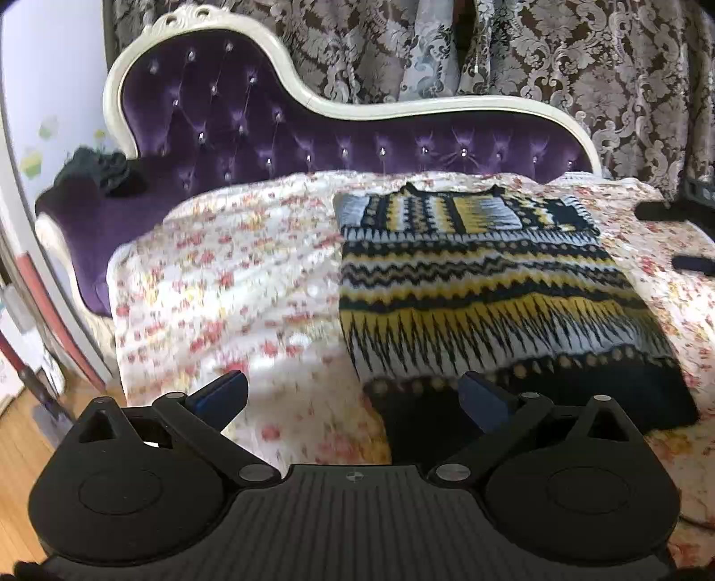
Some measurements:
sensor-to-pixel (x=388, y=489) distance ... 2.2 inches
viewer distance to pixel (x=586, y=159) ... 25.6 inches
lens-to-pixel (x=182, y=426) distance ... 2.9 inches
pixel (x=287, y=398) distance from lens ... 8.8 inches
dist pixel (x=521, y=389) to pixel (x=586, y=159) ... 30.4 inches
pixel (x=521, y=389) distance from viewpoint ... 8.8 inches
